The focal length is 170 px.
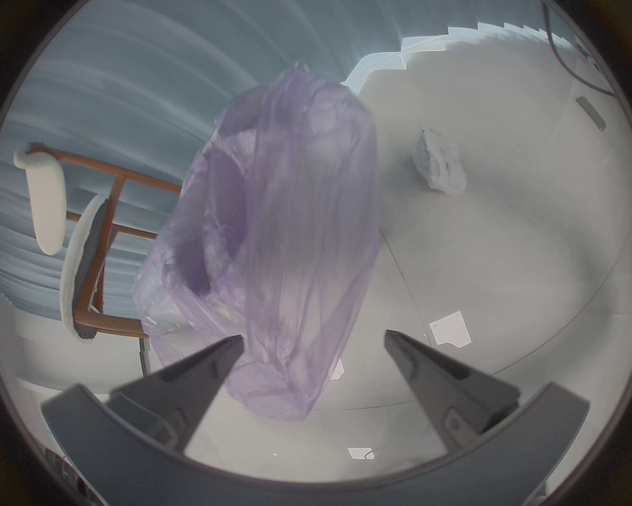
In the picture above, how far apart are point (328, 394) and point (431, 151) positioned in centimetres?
43.5

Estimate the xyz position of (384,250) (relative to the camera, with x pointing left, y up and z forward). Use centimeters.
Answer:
(-11.3, 0.3, 27.3)

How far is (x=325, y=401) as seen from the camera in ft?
0.890

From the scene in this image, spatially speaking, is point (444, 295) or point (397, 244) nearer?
point (444, 295)

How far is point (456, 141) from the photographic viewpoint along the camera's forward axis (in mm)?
211

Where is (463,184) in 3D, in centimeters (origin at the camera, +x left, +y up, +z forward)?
(-22.6, 10.2, 19.9)

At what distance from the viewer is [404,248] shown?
25.2cm

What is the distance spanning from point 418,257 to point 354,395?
26.4 centimetres

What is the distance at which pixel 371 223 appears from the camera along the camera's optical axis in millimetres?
294

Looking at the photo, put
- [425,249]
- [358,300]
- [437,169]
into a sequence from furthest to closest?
[358,300], [425,249], [437,169]

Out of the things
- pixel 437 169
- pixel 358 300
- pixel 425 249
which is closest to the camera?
pixel 437 169

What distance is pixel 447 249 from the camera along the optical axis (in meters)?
0.212

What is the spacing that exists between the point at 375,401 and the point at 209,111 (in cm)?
75.3

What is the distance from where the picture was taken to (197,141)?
44.8 centimetres

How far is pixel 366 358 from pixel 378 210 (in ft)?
0.841

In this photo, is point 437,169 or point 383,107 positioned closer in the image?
point 437,169

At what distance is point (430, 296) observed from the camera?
0.216 meters

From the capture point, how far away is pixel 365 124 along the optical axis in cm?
32.3

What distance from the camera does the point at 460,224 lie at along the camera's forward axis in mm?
204

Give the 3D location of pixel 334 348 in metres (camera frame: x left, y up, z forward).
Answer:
(-0.033, -0.176, 0.285)

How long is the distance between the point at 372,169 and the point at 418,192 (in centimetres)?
10.3

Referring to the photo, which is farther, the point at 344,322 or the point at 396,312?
the point at 344,322

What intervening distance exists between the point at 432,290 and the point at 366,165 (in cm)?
25.9
